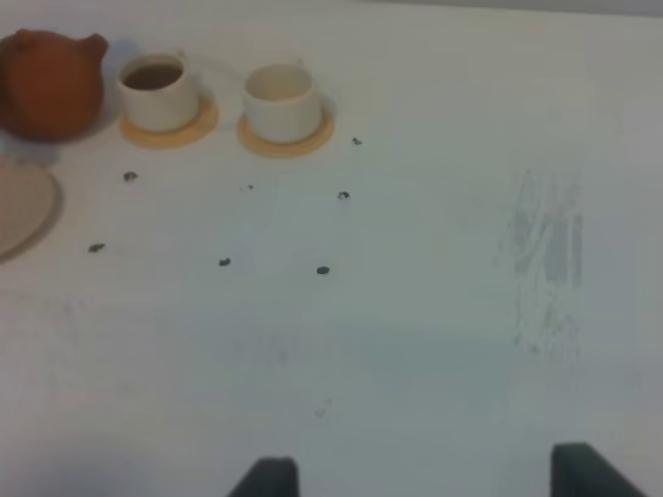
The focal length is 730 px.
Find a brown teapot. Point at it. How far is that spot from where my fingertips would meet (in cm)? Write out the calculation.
Where the fingertips would meet: pixel (416, 486), depth ≈ 12.0 cm
Brown teapot: pixel (50, 72), depth ≈ 51.8 cm
Forward = object depth - fingertip depth = 51.8 - 12.0 = 39.8 cm
Right of the fingertips ≈ -24.0 cm
Down from the fingertips ≈ -18.8 cm
Total distance = √(forward² + right² + down²) = √(39.8² + (-24.0)² + (-18.8)²) = 50.1 cm
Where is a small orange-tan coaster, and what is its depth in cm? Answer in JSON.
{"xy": [252, 143], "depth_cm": 55.4}
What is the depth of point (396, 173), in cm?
53.5
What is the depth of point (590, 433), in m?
0.391
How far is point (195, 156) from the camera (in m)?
0.555
